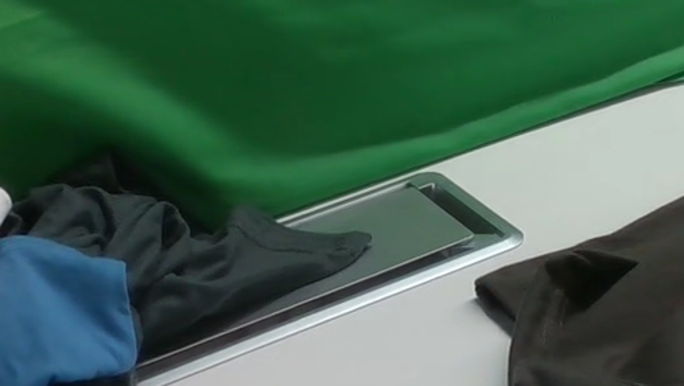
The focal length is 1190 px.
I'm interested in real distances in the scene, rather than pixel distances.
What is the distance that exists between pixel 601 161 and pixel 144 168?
0.280 metres

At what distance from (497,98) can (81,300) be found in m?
0.325

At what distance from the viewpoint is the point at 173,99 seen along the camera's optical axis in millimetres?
709

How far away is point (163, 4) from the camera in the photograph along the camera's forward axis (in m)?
0.688

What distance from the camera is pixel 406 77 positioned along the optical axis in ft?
2.497

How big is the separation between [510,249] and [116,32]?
25.4 cm

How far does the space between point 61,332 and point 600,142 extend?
369mm

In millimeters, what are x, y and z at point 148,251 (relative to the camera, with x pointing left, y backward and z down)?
(105, -663, 32)

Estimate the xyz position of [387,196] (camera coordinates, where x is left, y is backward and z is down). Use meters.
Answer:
(-0.029, -0.747, 0.002)

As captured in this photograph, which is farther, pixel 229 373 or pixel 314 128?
pixel 314 128

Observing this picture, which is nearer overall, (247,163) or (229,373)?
(229,373)

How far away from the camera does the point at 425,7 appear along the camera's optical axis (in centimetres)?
75.0

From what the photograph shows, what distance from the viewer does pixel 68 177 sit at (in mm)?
695

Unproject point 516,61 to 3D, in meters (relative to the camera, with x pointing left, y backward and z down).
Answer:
(-0.116, -0.785, -0.088)

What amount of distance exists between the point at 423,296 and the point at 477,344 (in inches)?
2.30

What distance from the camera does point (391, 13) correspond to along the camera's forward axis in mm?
743

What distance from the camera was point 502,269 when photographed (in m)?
0.624

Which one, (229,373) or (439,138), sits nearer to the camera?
(229,373)

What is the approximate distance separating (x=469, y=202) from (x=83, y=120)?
9.07 inches

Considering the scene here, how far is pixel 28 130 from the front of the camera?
0.679 m

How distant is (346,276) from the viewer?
0.665 metres
